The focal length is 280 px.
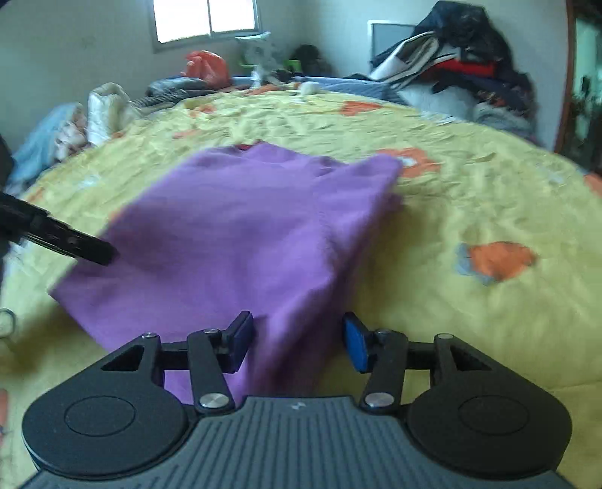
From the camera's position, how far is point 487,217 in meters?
0.236

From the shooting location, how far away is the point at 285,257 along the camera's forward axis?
0.588 ft

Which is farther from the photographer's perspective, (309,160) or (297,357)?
(309,160)

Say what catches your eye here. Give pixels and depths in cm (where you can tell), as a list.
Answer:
- yellow bedspread (470, 196): 26.7 cm
- window (207, 18)
- purple garment (240, 233): 20.4 cm

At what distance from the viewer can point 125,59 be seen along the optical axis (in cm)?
148.6

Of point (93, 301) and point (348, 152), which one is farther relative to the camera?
point (348, 152)

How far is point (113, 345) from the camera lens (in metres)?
0.143

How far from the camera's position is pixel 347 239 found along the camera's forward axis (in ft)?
0.600

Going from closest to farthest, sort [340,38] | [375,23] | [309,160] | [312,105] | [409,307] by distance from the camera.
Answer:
[409,307], [309,160], [312,105], [375,23], [340,38]

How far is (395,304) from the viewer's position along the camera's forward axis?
174mm

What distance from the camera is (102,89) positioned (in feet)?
2.223

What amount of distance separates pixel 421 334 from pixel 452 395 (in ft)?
0.353

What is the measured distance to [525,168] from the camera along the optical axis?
32.4 centimetres

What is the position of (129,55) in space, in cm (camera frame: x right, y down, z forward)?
(-134.7, -157.7, 149.1)

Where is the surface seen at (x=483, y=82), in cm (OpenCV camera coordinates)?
(115.0, -108.9, 125.7)

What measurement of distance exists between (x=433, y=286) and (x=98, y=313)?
0.240 metres

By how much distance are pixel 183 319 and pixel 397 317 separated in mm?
132

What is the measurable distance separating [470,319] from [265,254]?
0.469ft
